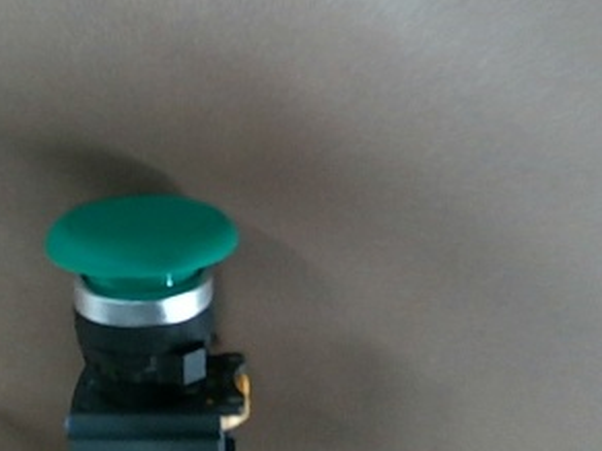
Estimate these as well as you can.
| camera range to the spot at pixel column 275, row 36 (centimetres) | 17 |
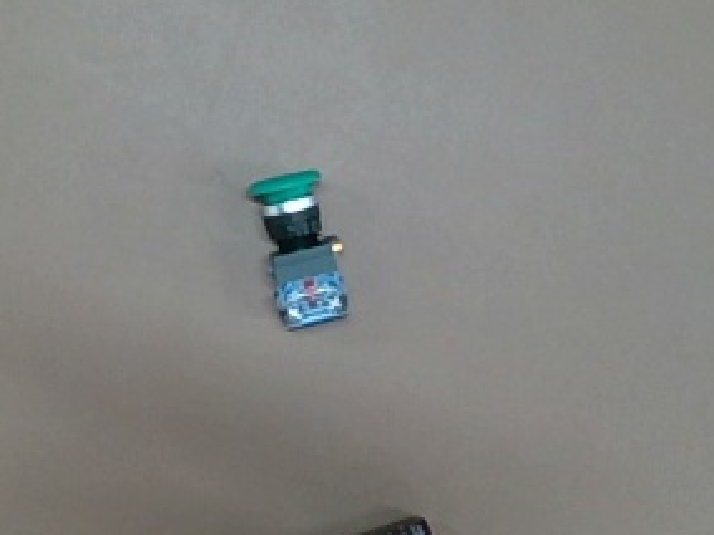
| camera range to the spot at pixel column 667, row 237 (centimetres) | 55 |
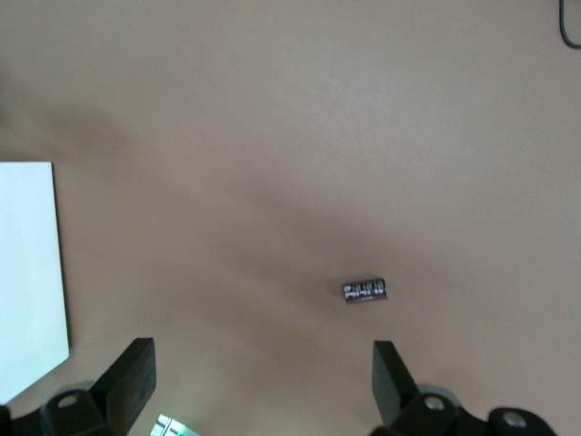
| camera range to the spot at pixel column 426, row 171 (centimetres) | 53 |
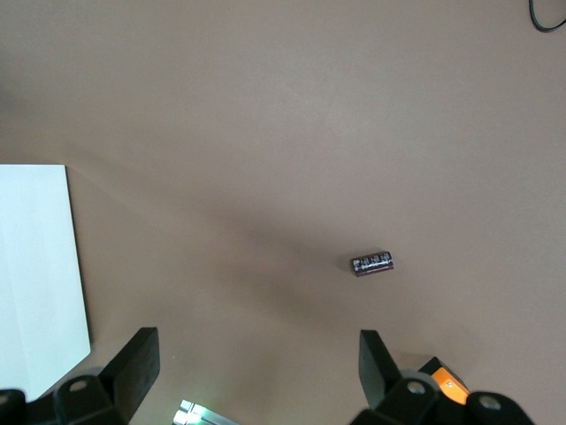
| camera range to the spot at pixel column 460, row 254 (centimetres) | 56 |
